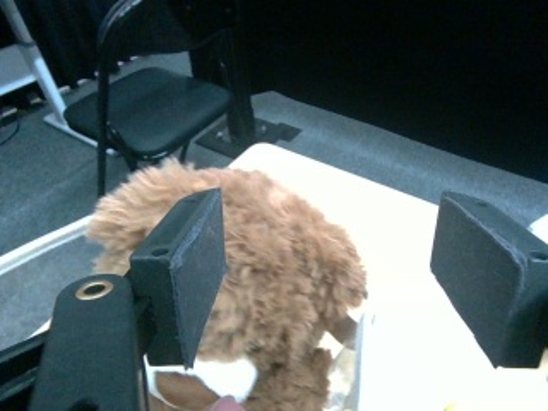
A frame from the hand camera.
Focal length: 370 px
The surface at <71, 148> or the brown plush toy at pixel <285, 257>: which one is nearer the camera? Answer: The nearer one is the brown plush toy at pixel <285, 257>.
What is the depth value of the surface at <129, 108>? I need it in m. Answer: Close to 1.046 meters.
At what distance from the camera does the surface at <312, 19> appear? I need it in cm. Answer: Around 141.3 centimeters.
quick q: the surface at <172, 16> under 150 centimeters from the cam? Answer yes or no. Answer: Yes.
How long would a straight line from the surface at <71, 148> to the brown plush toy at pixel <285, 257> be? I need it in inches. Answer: Approximately 69.2 inches.
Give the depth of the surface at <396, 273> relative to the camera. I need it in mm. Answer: Its depth is about 436 millimeters.
